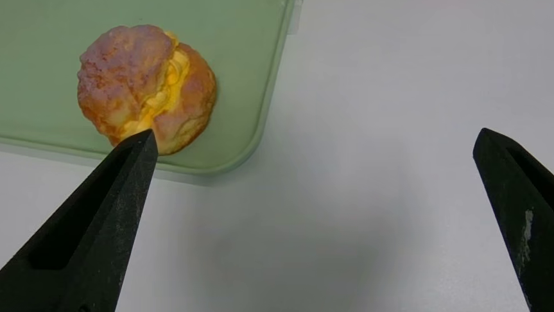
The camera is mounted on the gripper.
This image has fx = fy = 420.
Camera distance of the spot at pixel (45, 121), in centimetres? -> 28.4 cm
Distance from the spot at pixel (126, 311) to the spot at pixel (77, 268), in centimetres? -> 18.3 cm
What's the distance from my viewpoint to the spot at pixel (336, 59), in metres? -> 0.267 m
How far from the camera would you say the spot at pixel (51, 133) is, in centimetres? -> 28.0 cm
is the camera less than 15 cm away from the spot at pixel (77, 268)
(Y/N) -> Y
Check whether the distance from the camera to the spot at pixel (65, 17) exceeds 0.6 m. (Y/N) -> N
